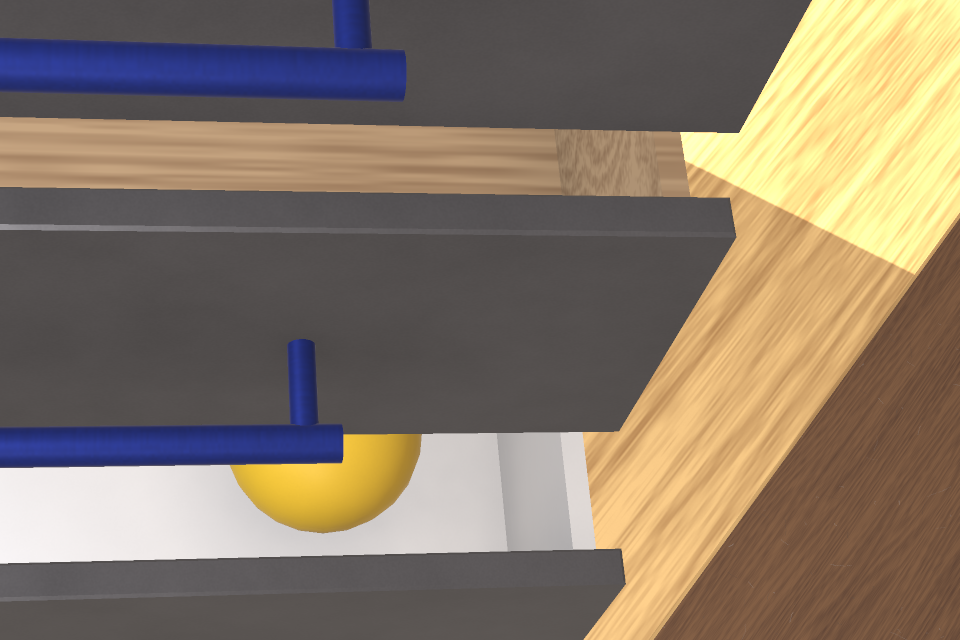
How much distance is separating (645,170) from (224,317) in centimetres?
12.8

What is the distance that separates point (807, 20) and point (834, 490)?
72.8 centimetres

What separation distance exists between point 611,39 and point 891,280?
0.60 meters

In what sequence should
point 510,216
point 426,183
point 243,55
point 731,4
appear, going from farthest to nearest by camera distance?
1. point 426,183
2. point 510,216
3. point 731,4
4. point 243,55

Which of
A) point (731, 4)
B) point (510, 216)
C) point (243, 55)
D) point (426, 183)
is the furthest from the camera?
point (426, 183)

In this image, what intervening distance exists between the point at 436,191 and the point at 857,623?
1128 mm

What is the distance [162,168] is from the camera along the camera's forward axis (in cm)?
58.3

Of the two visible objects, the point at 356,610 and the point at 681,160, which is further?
the point at 356,610

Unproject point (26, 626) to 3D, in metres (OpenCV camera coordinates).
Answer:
(-0.143, 0.096, 0.549)

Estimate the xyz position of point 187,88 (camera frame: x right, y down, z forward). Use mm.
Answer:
(-59, -47, 353)

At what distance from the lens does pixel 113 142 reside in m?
0.58

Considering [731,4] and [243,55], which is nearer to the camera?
[243,55]

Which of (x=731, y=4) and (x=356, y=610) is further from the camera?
(x=356, y=610)

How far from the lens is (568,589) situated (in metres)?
0.56

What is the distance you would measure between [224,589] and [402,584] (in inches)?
2.17

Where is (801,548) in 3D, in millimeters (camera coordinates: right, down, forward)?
(302, 215, 1639)

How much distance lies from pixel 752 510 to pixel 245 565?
1.16 m

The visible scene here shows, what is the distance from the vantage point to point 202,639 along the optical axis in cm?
57.7

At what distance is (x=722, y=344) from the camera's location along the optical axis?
3.070ft

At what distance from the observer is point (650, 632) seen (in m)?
0.86

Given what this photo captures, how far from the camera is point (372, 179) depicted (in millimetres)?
595

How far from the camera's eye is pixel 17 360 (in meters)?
0.48

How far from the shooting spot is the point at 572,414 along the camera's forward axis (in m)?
0.55
